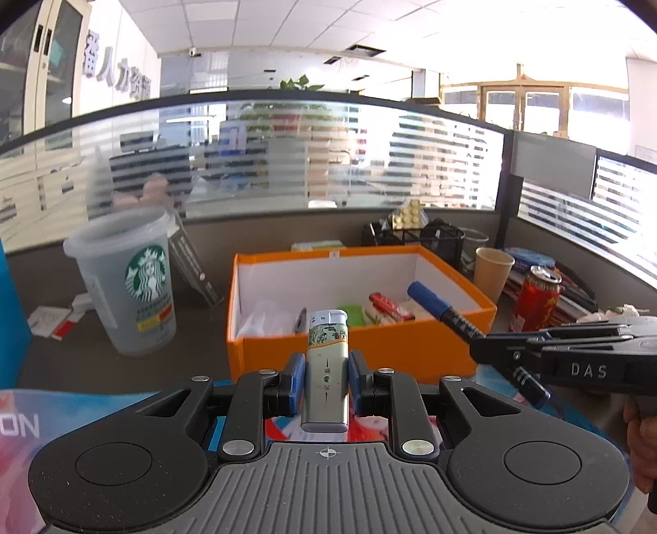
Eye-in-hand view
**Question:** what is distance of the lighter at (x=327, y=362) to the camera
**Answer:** The range from the camera to the lighter at (x=327, y=362) is 131 millimetres.

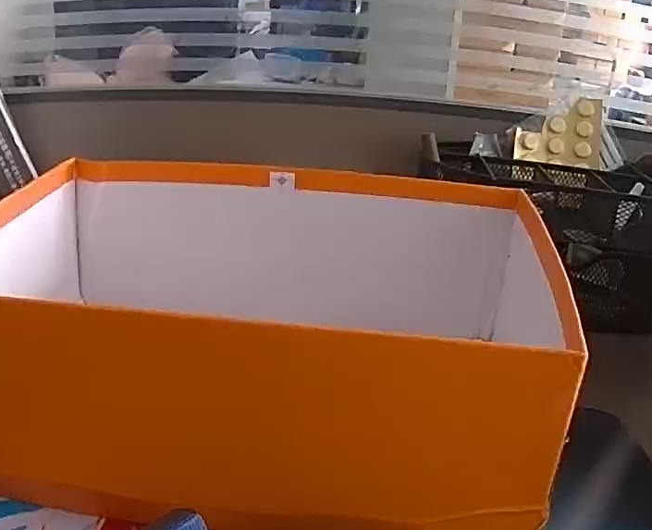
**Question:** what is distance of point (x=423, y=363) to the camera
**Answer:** The range from the camera to point (x=423, y=363) is 225 millimetres.

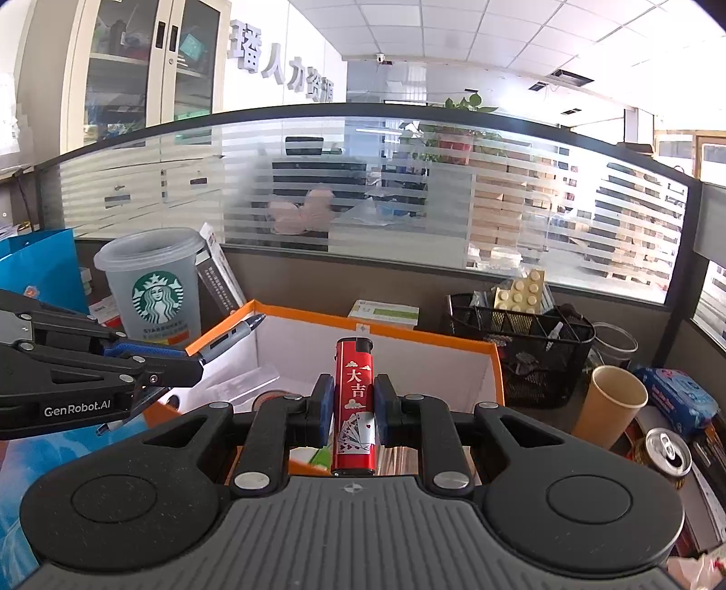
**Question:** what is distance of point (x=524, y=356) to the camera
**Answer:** The range from the camera to point (x=524, y=356) is 367 millimetres.

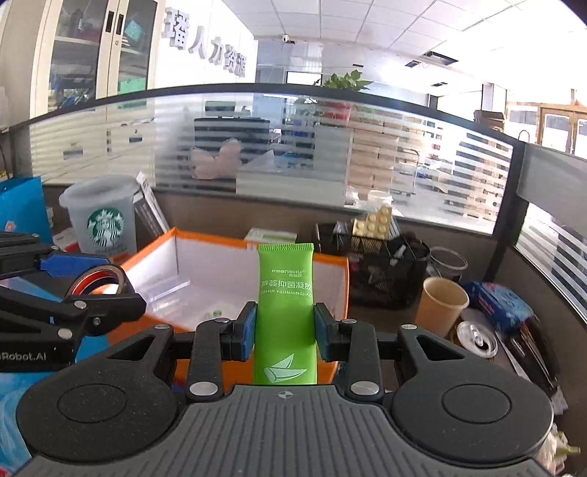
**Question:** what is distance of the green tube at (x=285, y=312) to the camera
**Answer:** The range from the camera to the green tube at (x=285, y=312) is 121 millimetres.

